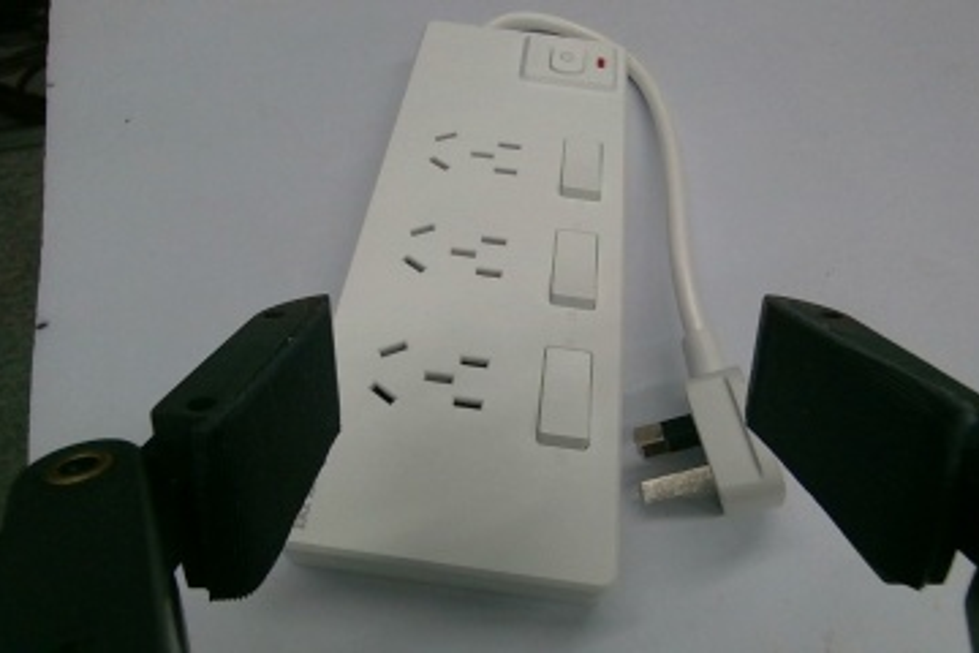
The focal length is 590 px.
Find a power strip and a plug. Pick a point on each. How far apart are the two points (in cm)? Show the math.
Power strip: at (463, 496), depth ≈ 14.9 cm
Plug: at (741, 477), depth ≈ 14.7 cm
Difference in the image plane ≈ 7.0 cm
Depth difference = 14.9 − 14.7 = 0.2 cm
Distance = √(difference in the image plane² + depth difference²) = √(7.0² + 0.2²) = 7.0 cm
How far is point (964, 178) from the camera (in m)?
0.253
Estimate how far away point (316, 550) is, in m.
0.141
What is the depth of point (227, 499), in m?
0.070
